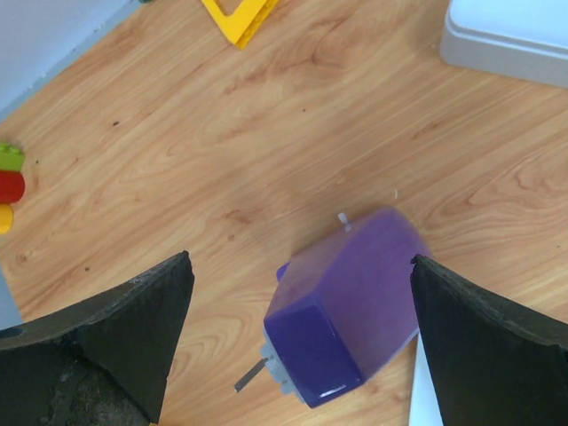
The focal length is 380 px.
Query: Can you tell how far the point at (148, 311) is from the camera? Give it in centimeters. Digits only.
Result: 10.7
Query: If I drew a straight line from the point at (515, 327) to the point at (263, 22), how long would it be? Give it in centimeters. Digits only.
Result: 34.8
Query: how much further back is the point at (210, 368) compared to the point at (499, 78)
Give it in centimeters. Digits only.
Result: 7.8
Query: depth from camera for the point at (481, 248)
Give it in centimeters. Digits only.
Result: 29.8
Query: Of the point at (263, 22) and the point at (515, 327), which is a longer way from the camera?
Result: point at (263, 22)
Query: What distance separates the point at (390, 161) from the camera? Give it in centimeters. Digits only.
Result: 32.0
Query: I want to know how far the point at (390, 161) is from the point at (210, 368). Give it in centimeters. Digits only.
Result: 25.7
